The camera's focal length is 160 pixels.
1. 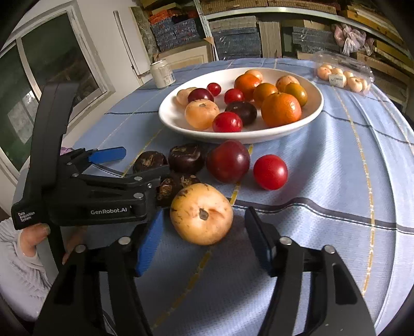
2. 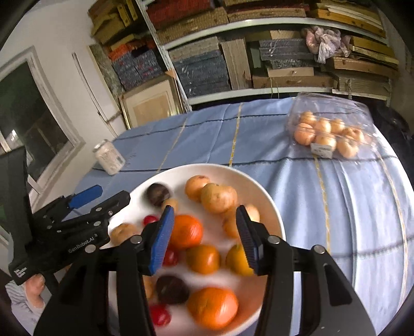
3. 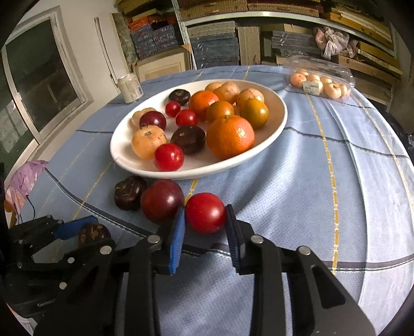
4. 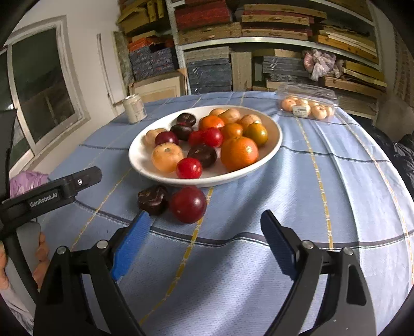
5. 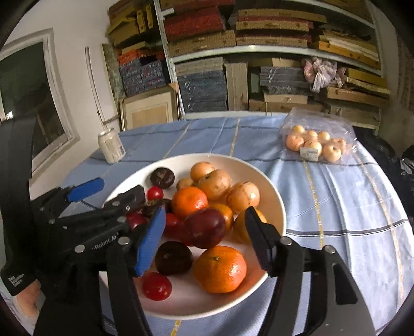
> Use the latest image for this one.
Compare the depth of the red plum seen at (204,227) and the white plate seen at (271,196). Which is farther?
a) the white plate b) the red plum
a
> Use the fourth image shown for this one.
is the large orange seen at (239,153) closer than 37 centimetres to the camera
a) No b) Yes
b
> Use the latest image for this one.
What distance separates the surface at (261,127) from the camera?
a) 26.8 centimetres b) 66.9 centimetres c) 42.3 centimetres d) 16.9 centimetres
c
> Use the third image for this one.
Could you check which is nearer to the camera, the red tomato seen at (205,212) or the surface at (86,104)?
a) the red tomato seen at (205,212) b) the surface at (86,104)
a
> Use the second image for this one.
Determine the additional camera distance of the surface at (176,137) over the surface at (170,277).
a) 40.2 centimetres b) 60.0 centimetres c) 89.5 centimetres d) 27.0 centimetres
d
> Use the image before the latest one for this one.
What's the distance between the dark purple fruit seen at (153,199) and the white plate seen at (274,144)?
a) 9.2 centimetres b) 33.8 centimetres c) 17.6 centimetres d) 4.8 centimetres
c
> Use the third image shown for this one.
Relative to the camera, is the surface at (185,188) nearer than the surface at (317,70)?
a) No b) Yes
b
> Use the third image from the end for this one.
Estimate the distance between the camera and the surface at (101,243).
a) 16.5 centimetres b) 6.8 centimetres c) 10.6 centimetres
c
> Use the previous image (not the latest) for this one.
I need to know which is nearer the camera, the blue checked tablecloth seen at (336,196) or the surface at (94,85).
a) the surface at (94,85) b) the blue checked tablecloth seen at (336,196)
b
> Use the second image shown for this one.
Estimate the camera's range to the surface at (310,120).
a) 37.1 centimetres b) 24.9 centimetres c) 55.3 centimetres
b
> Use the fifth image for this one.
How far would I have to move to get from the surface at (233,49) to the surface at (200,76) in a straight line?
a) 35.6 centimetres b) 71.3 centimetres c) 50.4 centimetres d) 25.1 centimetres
a
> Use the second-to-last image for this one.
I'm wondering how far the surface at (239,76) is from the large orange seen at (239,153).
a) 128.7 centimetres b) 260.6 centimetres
a
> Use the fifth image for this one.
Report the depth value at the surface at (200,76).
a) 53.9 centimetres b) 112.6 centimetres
b
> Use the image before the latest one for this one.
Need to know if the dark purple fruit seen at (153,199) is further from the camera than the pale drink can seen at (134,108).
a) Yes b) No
b
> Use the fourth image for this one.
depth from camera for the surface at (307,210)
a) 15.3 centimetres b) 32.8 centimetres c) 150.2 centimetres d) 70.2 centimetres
a
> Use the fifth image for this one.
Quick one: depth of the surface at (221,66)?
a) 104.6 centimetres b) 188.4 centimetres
a
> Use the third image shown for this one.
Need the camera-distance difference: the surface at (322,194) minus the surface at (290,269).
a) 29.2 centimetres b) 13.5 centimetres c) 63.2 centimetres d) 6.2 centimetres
d
